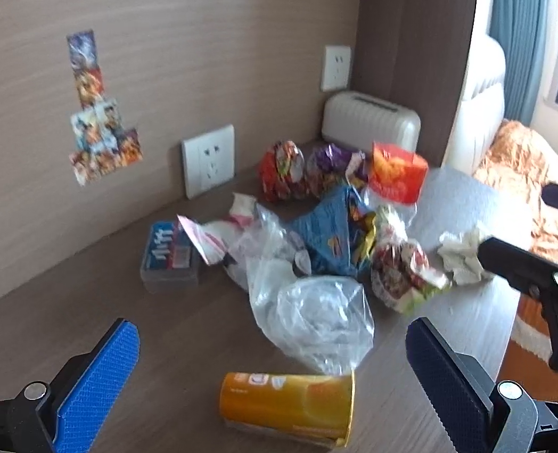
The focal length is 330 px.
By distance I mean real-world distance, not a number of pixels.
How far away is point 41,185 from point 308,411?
0.319m

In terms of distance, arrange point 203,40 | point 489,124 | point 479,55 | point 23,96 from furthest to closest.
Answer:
point 489,124
point 479,55
point 203,40
point 23,96

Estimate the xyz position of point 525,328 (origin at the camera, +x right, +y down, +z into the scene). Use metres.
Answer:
(0.710, 0.285, 0.710)

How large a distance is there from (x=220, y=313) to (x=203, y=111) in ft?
0.834

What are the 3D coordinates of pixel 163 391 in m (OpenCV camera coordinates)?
(-0.091, 0.131, 0.226)

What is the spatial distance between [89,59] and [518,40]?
251.7 cm

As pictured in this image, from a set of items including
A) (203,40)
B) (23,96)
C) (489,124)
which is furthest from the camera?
(489,124)

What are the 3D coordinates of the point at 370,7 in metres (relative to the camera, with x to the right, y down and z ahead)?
(0.180, -0.422, 0.512)

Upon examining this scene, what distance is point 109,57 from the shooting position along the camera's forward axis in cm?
26.7

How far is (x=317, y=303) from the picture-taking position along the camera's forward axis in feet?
0.838

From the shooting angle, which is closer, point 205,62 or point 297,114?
point 205,62

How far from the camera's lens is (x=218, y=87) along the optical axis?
39.5cm

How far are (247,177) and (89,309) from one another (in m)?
0.298

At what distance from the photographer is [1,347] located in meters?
0.223

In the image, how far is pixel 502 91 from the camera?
1.656m

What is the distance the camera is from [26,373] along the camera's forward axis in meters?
0.210

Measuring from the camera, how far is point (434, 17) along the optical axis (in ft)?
1.456

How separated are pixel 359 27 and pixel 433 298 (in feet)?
1.721

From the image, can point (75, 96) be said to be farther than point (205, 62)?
No

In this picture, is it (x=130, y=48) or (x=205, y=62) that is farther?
(x=205, y=62)

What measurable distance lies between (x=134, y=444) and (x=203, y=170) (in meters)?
0.341

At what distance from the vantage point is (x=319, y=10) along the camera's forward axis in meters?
0.455

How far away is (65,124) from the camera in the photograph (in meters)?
0.265
